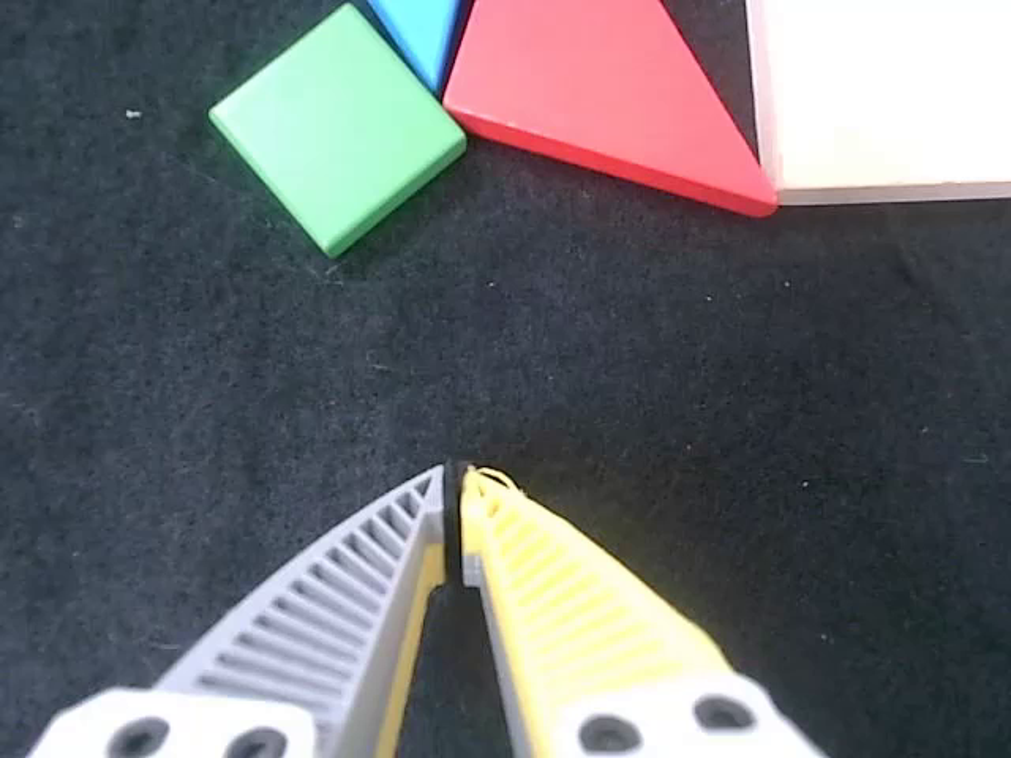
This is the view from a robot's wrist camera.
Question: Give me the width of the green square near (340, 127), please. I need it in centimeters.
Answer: It's about 3.4 centimeters across.

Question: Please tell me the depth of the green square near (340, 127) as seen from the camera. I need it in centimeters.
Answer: The depth is 13.1 centimeters.

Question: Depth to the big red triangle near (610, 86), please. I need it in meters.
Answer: It's about 0.134 meters away.

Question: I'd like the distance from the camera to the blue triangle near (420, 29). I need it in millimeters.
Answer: The blue triangle near (420, 29) sits about 134 millimeters away.

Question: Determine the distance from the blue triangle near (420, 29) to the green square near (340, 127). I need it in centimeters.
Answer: Somewhere around 2.4 centimeters.

